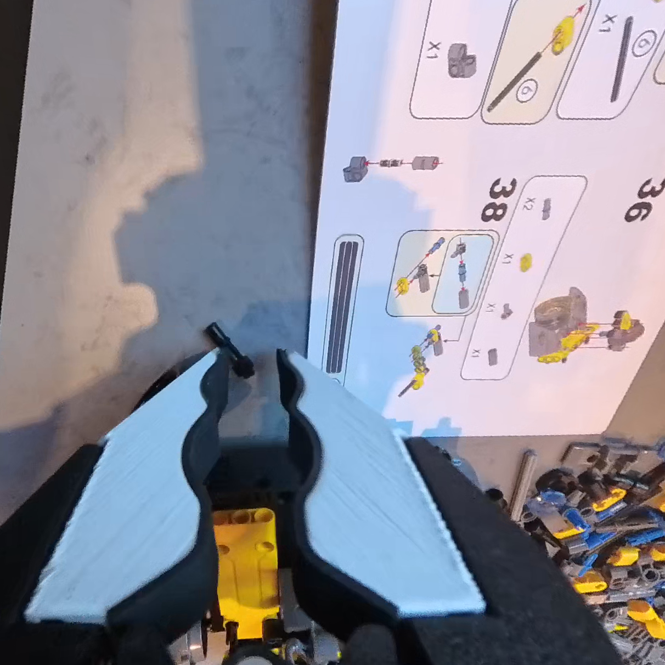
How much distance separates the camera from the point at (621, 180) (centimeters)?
15.2 cm.

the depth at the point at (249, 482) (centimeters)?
15.0 cm or so.

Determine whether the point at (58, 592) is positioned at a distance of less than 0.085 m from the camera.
yes

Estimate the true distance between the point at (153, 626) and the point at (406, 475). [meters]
My estimate is 0.053 m.

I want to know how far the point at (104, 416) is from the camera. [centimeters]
It's about 15.8 cm away.

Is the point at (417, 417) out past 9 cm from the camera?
yes

